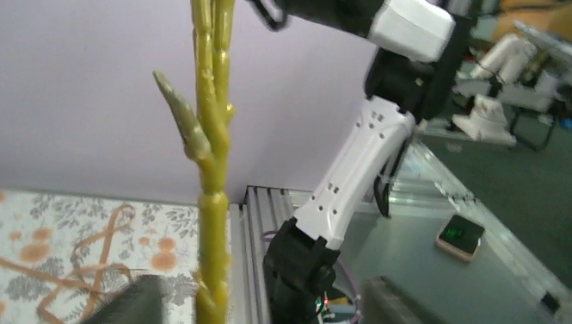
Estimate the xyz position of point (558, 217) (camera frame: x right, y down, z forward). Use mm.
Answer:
(1845, 377, 2658)

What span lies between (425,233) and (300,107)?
1.232 feet

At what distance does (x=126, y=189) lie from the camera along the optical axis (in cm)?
77.0

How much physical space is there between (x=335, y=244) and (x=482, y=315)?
0.34 metres

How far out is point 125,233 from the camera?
616 mm

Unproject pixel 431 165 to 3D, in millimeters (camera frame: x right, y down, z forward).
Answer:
(418, 9, 1110)

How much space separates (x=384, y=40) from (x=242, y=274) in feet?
1.40

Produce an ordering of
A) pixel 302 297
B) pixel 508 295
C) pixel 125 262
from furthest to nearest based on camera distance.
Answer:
1. pixel 508 295
2. pixel 125 262
3. pixel 302 297

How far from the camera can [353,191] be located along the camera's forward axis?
46.9cm

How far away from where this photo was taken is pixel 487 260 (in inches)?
30.34

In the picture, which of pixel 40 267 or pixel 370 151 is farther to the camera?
pixel 40 267

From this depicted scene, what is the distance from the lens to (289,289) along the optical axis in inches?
19.89

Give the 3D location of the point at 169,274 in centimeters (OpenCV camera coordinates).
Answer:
(-18.3, 17.5, 56.7)

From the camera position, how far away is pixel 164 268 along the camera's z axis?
22.58 inches

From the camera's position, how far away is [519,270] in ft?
2.48

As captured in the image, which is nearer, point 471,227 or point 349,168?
point 349,168

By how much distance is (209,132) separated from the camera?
6.8 centimetres

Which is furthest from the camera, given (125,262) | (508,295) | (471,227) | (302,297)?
(471,227)

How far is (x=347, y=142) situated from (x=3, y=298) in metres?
0.50

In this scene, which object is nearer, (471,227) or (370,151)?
(370,151)

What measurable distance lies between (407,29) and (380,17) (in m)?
0.05

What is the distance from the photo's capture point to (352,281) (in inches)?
25.17

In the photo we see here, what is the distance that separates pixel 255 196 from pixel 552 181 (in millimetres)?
3274
